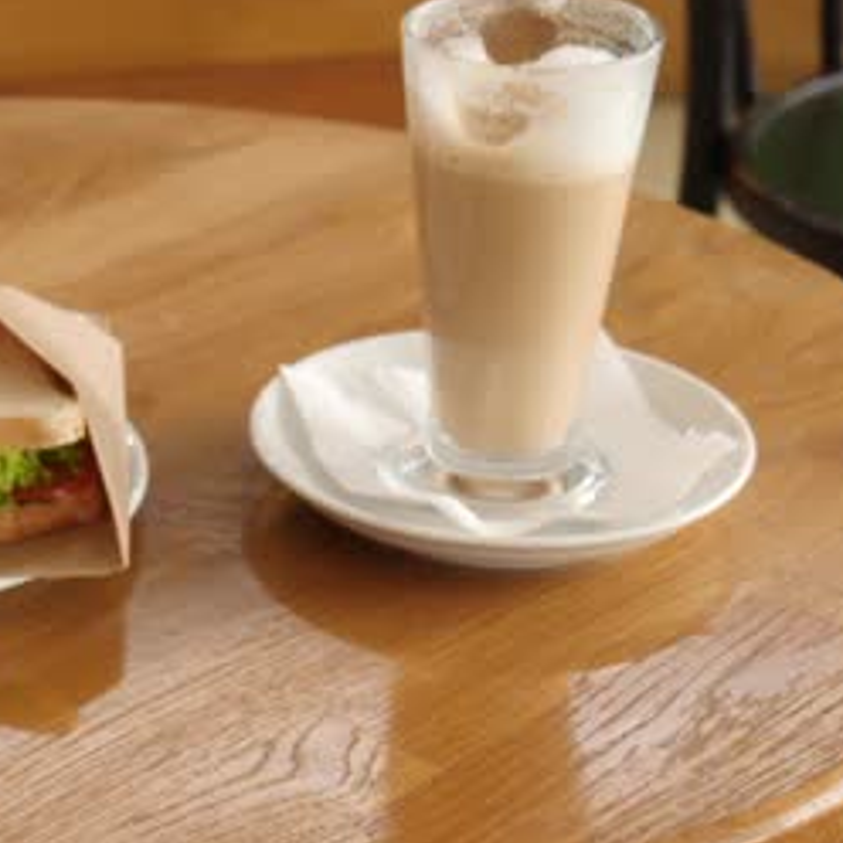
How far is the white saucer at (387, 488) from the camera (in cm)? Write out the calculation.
Edge pixels: (247, 437), (757, 462)
Physical size: about 15.2 cm
Size in the image = sqrt((757 - 247)^2 + (462 - 437)^2) = 511 px
Focal length: about 4150 px
Depth = focal length * physical size / size in the image = 4150 * 15.2 / 511 = 123.4 cm
